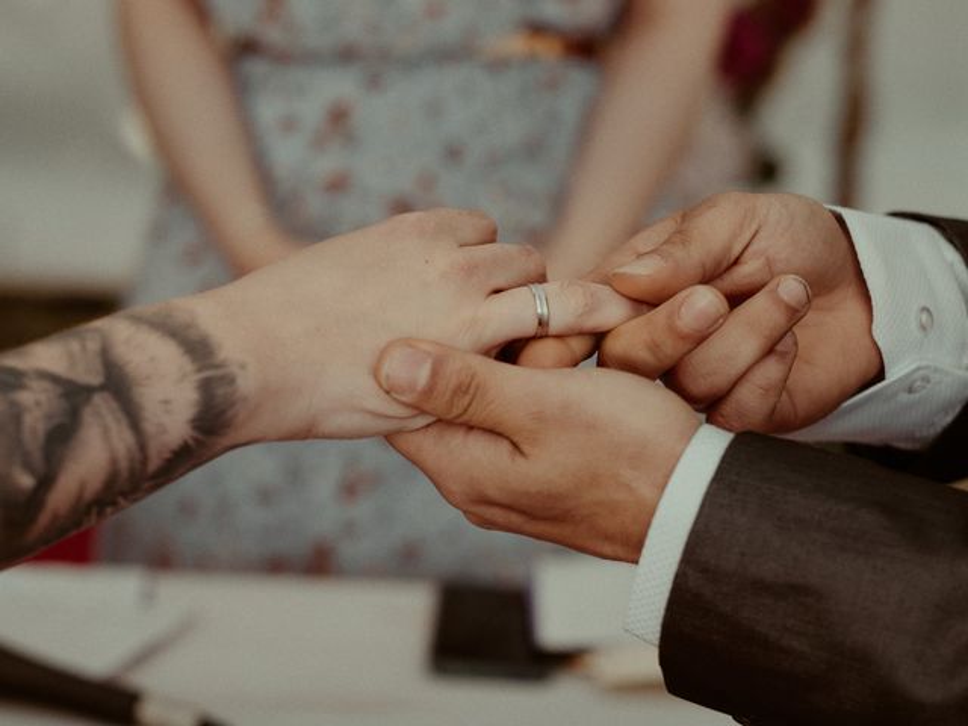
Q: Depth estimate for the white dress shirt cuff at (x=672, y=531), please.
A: 0.719m
